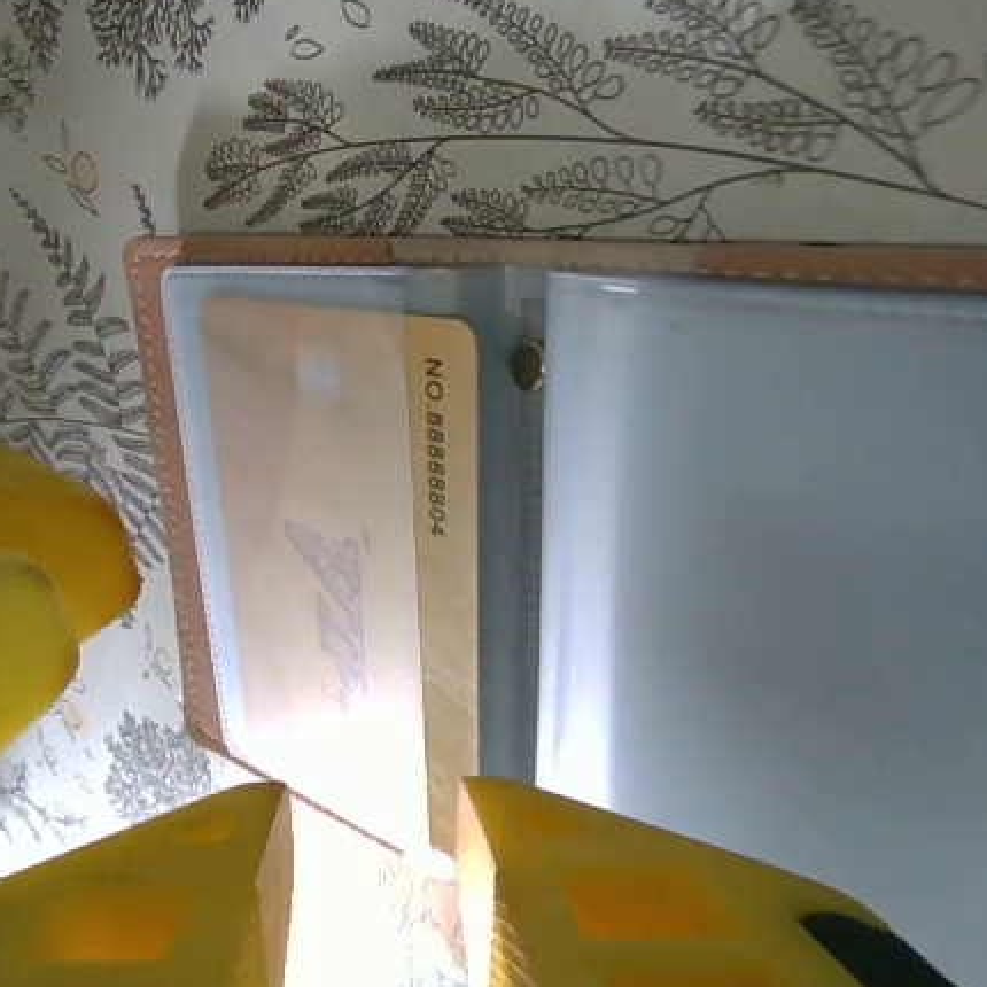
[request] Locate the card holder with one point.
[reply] (818, 623)
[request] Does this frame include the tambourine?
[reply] no
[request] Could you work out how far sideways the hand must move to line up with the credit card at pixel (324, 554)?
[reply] left: 0.7 cm
